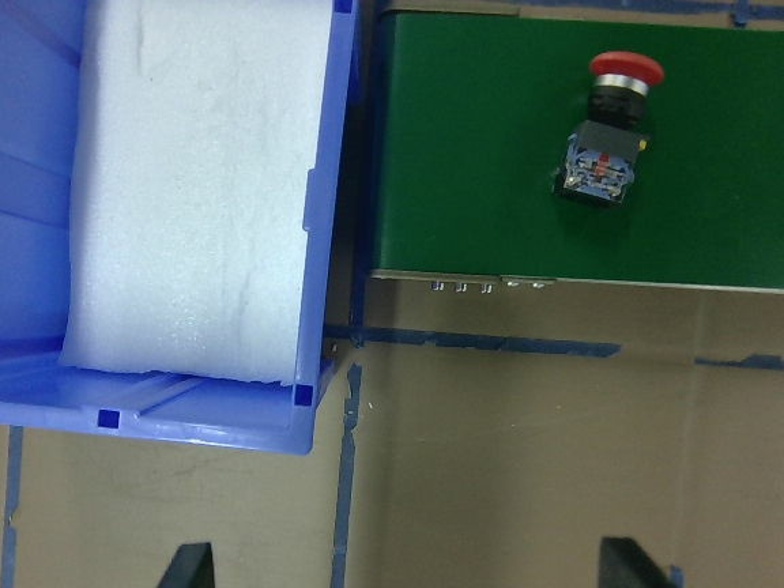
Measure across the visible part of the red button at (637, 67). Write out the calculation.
True span ≈ 3.8 cm
Endpoints: (593, 60), (663, 72)
Span in the image = √((663 - 593)² + (72 - 60)²) = 71 px
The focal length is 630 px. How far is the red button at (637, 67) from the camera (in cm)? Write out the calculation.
Distance from the camera = focal length · true span / span in the image = 630 · 3.8 / 71 = 33.7 cm
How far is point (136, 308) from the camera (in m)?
0.41
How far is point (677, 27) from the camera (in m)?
0.36
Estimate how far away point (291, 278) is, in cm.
41.1
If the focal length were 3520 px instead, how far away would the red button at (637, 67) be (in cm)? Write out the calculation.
Distance from the camera = focal length · true span / span in the image = 3520 · 3.8 / 71 = 188.4 cm
